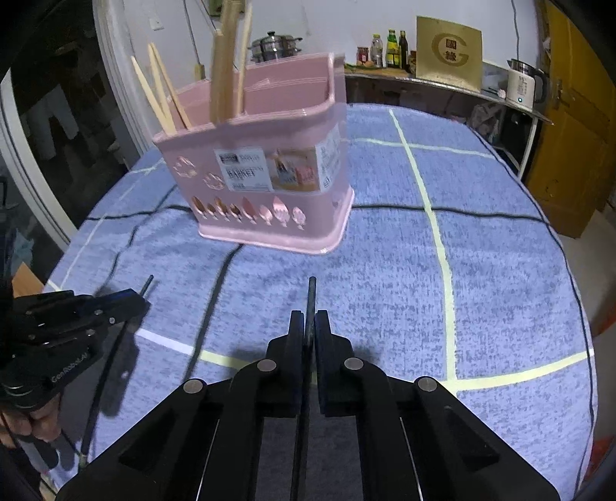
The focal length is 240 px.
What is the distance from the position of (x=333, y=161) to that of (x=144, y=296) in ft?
0.649

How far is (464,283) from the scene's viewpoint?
145 mm

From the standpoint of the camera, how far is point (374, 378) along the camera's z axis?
2.76 inches

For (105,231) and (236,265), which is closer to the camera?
(236,265)

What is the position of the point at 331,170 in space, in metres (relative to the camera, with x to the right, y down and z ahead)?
(0.017, -0.058, 0.149)

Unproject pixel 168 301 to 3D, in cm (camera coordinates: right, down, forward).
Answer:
(-11.7, 3.6, 17.5)

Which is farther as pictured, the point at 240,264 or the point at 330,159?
the point at 240,264

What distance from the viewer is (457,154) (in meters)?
0.266

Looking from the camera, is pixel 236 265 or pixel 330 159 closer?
pixel 330 159

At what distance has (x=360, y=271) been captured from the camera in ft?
0.548

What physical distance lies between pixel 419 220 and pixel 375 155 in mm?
131

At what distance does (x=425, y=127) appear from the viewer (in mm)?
328

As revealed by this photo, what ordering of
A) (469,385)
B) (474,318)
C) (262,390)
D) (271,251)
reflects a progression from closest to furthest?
1. (262,390)
2. (469,385)
3. (474,318)
4. (271,251)

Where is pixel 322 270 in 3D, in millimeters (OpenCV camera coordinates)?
(11, 9, 173)

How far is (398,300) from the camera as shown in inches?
5.83

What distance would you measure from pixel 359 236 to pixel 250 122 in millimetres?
120

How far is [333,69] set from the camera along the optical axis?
109 millimetres

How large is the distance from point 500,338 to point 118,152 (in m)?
2.777

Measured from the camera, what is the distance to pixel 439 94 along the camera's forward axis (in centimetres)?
93.8

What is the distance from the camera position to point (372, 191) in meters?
0.226

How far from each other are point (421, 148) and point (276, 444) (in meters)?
0.364

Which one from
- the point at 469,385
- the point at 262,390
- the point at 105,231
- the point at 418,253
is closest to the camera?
the point at 262,390

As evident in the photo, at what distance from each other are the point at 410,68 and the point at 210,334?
1.439 m
